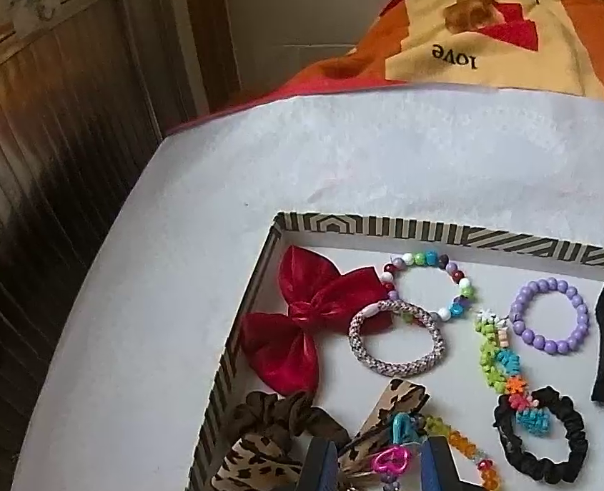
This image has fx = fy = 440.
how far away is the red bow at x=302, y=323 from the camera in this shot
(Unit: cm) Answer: 28.5
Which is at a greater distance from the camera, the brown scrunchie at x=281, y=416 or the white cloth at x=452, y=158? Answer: white cloth
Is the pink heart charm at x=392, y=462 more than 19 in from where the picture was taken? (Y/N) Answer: N.
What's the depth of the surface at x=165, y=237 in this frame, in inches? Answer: 15.5
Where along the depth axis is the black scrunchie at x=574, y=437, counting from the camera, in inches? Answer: 8.2
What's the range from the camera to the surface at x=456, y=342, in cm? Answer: 28.2
